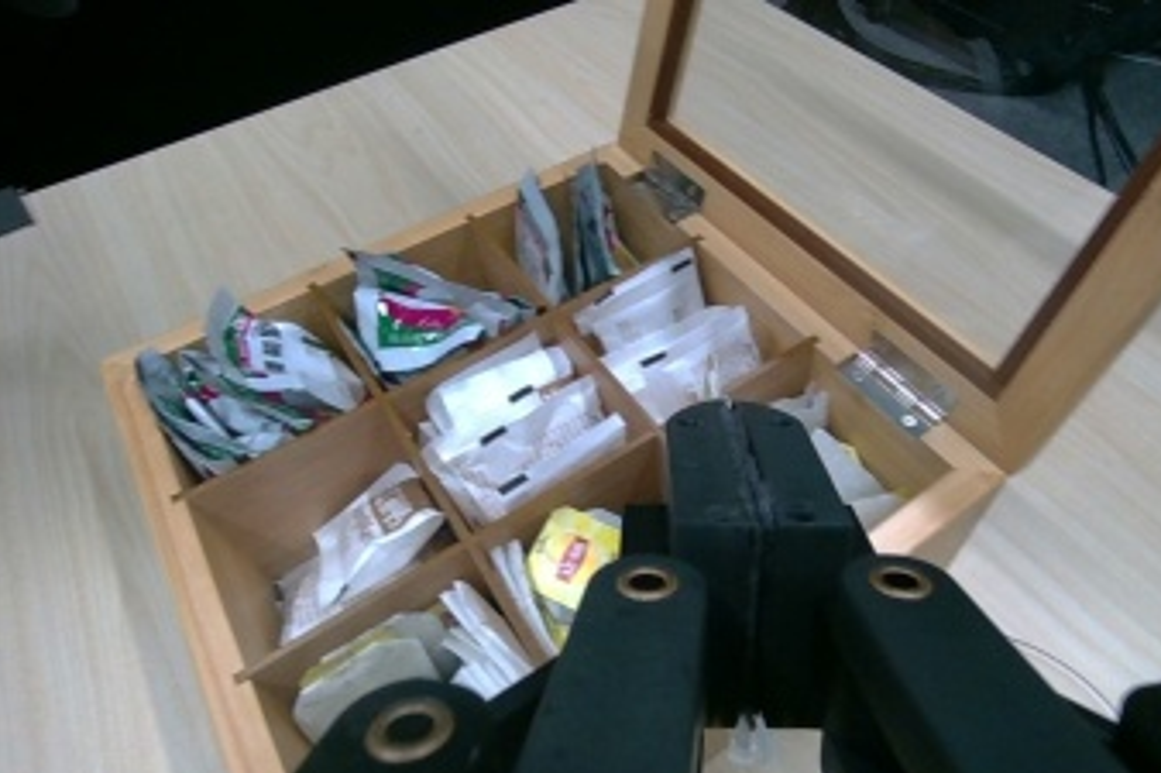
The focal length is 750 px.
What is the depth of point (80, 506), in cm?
32.3
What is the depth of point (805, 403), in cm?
27.5
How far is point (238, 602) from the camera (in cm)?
23.2
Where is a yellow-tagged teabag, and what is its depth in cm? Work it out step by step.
Location: (578, 541)
Edge pixels: (541, 605), (599, 512)
Size in pixels = sqrt((599 - 541)**2 + (605 - 512)**2) = 110 px
Physical size ~ 3.4 cm
Distance = focal length * physical size / size in pixels = 750 * 3.4 / 110 = 23.2 cm
